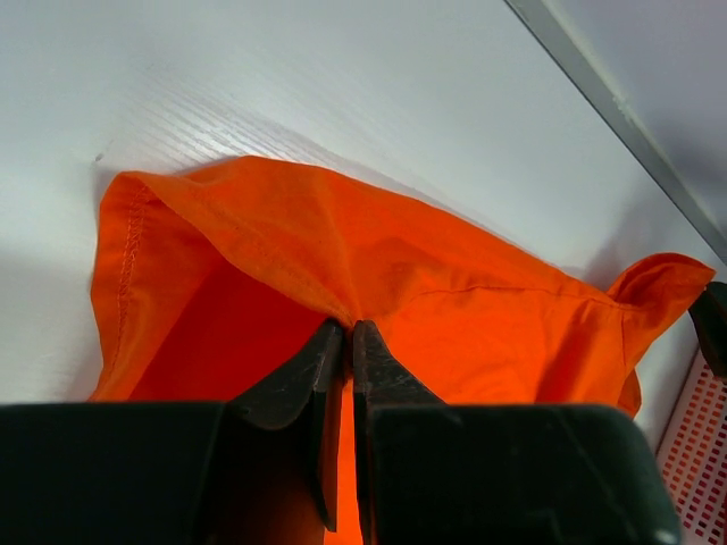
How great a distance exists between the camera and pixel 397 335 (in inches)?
11.35

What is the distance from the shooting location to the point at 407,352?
0.977 feet

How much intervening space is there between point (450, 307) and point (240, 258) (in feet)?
0.559

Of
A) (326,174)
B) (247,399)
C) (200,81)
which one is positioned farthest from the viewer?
(326,174)

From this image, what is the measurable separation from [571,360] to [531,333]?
50 millimetres

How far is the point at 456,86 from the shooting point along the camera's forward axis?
27.4cm

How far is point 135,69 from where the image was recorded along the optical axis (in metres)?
0.181

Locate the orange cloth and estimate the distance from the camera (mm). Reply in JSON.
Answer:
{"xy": [454, 285], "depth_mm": 306}

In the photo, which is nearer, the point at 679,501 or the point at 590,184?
the point at 590,184

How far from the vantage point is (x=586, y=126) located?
35.4 centimetres

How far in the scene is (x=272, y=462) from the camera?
48 mm

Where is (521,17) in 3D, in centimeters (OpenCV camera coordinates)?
(10.9, -18.4, 31.0)

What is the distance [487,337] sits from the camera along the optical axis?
33.8 cm

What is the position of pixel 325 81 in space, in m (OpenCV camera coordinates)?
(-0.021, -0.101, 0.227)

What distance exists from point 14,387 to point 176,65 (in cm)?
15.2

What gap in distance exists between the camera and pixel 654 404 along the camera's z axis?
551mm

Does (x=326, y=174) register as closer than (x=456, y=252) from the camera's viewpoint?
Yes

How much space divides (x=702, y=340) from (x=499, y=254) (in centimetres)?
21.8
